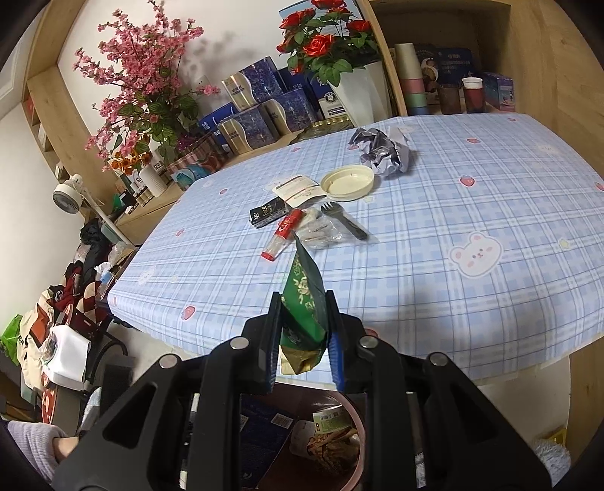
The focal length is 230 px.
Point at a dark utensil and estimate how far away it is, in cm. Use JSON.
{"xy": [332, 208], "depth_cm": 34.4}
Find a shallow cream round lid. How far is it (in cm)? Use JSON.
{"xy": [349, 183], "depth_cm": 37.9}
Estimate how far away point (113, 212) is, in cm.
144.0
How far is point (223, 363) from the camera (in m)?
0.063
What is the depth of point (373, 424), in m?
0.041
